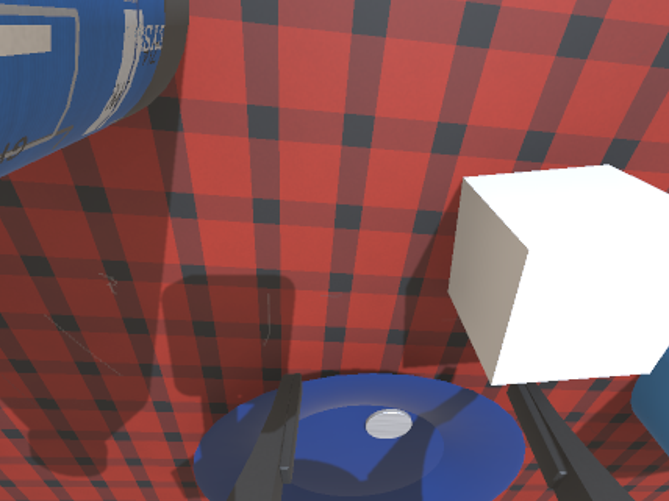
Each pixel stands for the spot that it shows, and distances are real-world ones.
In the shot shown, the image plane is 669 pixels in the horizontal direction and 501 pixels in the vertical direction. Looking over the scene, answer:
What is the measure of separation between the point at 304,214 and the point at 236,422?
3.49 inches

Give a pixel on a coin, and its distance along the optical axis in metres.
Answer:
[388, 423], 0.152 metres

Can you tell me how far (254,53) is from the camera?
0.287 feet

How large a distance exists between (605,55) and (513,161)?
28 mm

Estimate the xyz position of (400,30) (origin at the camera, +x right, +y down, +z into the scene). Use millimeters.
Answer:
(15, -48, 86)

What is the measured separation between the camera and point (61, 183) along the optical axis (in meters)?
0.101

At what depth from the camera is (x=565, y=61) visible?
90 millimetres

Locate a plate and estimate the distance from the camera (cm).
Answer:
(368,469), 17.5 cm

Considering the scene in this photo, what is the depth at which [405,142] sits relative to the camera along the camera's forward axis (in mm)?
98

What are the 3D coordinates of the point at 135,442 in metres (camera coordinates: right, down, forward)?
(-0.097, 0.094, 0.164)

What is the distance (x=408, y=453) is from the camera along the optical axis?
0.168 meters

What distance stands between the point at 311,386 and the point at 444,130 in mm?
92

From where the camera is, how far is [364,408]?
149 millimetres

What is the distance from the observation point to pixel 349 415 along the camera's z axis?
0.151m

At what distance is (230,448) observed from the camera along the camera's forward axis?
0.148 metres

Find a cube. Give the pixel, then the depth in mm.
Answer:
(579, 272), 71 mm
